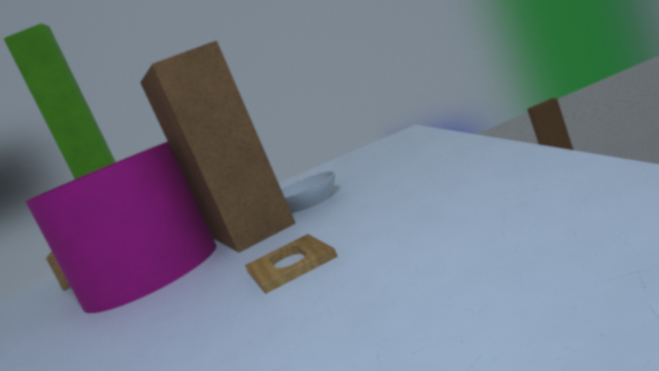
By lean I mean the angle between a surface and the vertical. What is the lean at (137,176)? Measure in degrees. 0
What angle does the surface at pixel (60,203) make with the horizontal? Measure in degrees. 90
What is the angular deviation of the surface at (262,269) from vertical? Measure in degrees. 90
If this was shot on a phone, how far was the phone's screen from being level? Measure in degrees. 79
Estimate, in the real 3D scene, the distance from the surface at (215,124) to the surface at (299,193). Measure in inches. 5.5
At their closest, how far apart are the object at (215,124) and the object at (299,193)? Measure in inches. 0.2
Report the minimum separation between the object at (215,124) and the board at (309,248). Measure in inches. 3.6
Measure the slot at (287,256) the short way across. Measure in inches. 1.3
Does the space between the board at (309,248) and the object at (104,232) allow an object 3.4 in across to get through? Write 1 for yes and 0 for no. 1
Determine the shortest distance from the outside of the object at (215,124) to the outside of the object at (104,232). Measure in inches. 0.2
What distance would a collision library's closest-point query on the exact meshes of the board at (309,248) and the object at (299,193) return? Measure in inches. 5.3
